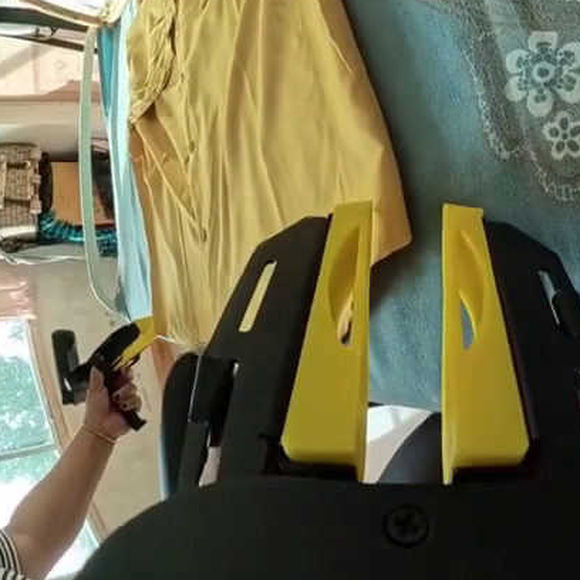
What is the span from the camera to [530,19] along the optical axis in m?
0.113

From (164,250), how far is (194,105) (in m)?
0.244

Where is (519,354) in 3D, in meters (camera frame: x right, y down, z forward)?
(0.044, 0.014, 0.069)

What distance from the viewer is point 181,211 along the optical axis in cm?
52.7

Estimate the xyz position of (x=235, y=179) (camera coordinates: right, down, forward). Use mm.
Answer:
(-54, -101, 371)

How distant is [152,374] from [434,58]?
3.337m

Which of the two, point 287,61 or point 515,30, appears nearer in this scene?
point 515,30

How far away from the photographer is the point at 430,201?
0.177 metres

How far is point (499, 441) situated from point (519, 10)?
0.161 metres

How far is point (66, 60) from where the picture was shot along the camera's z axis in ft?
4.680

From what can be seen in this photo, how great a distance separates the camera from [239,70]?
0.331 meters

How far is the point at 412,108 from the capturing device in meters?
0.176

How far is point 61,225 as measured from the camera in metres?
2.268

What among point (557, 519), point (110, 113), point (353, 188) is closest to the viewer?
point (557, 519)

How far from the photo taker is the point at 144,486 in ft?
10.323

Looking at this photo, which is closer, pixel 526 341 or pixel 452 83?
pixel 526 341

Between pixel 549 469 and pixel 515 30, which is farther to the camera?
pixel 515 30

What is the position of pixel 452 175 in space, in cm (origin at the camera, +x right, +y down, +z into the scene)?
(7.2, -5.1, 16.2)

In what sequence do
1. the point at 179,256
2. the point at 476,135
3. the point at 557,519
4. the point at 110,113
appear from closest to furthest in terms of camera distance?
the point at 557,519 → the point at 476,135 → the point at 179,256 → the point at 110,113

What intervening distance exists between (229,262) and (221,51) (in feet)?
0.723

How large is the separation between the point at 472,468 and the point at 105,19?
132.1 cm

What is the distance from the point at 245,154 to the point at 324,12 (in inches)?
6.41

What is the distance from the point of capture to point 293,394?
7.5 centimetres
